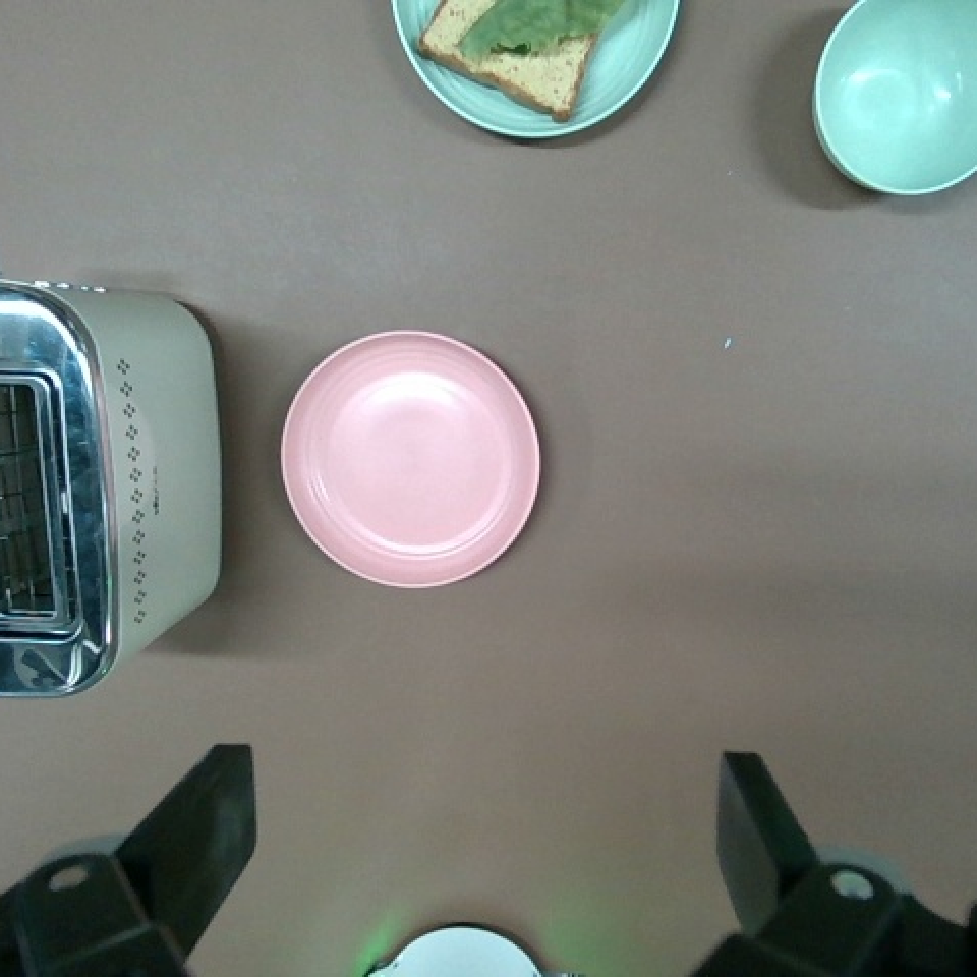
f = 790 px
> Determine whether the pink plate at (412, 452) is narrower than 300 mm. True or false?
true
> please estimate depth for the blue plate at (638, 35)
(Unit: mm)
551 mm
